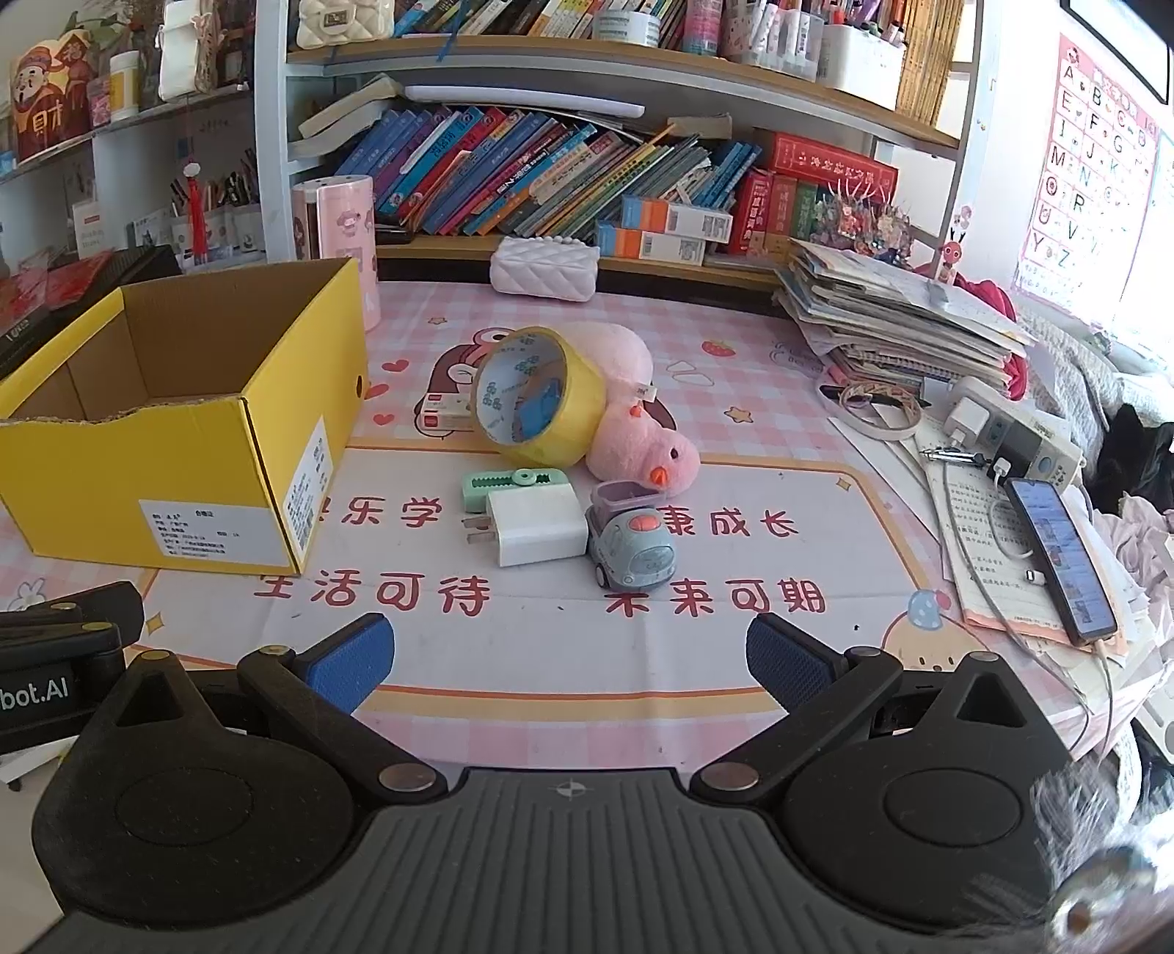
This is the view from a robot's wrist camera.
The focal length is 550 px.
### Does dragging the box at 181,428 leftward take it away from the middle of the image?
Yes

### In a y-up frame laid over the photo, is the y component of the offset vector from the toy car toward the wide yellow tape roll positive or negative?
Positive

